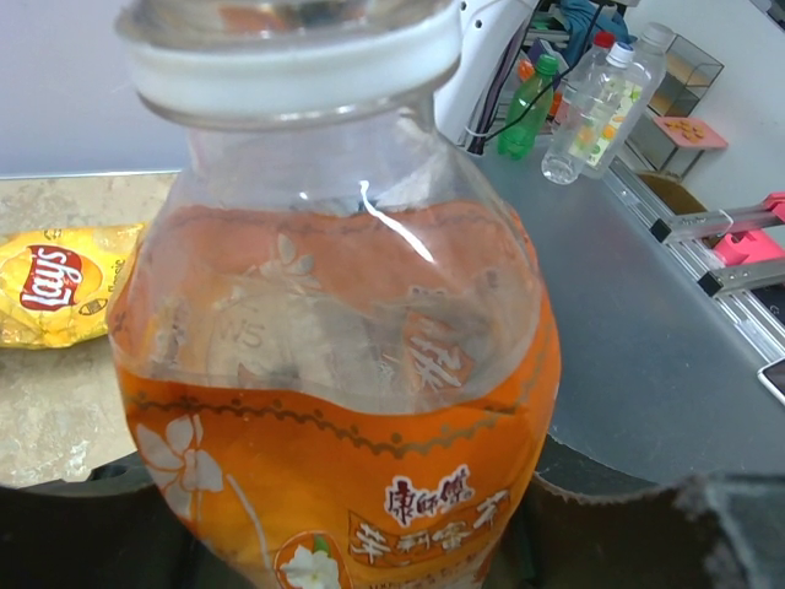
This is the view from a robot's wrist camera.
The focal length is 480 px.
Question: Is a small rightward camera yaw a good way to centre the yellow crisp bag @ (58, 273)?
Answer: no

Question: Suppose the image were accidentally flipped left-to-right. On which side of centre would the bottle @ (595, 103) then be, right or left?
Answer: left

